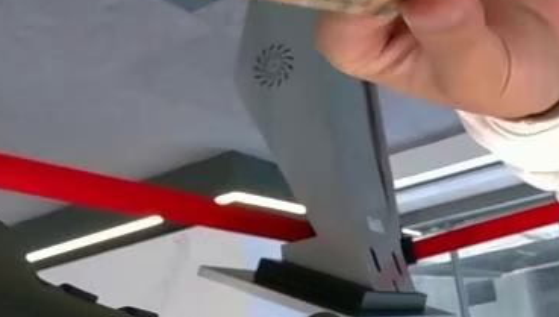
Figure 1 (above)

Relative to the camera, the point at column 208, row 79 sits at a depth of 249 cm.
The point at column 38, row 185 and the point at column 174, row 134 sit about 206 cm from each other.
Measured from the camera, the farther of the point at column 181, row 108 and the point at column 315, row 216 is the point at column 181, row 108.
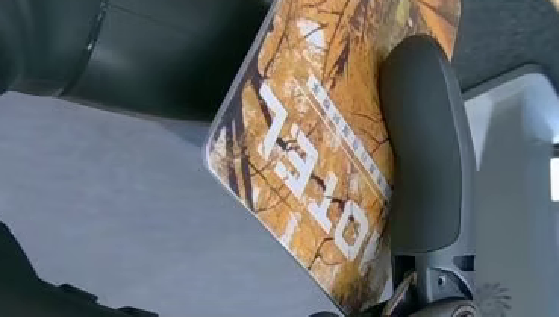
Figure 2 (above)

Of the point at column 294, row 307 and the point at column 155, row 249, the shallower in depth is the point at column 155, row 249.
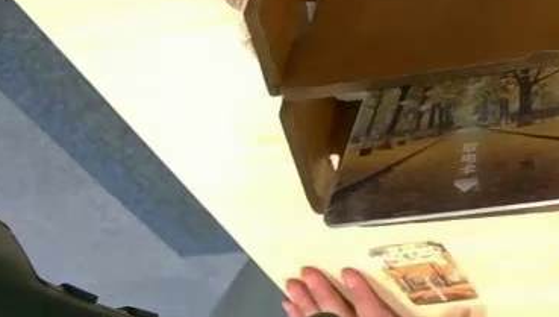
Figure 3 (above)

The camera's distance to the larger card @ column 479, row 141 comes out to 12 cm.
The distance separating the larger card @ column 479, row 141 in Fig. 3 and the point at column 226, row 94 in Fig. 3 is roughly 24 cm.
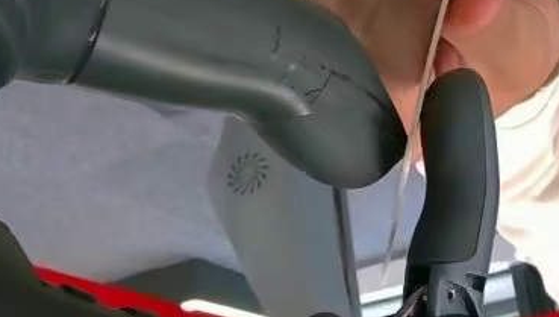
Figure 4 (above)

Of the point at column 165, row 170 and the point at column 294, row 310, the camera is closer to the point at column 294, row 310.
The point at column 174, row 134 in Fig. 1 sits 293 cm from the camera.
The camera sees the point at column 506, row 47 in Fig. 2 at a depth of 132 cm.
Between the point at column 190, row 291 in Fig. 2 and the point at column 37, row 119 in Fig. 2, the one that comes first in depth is the point at column 37, row 119 in Fig. 2.
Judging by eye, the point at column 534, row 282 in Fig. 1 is 295 cm from the camera.
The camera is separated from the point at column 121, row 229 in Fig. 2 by 189 cm.
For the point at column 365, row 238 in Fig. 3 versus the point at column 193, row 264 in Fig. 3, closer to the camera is the point at column 365, row 238 in Fig. 3.
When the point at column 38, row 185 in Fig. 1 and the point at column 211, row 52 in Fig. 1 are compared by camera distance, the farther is the point at column 211, row 52 in Fig. 1.
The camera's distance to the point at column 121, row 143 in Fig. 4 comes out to 220 cm.
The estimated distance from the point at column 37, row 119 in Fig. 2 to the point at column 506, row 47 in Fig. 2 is 102 cm.
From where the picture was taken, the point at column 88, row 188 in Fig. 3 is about 187 cm away.
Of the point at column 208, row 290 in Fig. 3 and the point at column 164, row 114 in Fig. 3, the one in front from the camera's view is the point at column 164, row 114 in Fig. 3.
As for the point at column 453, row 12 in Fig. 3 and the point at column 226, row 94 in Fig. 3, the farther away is the point at column 226, row 94 in Fig. 3.
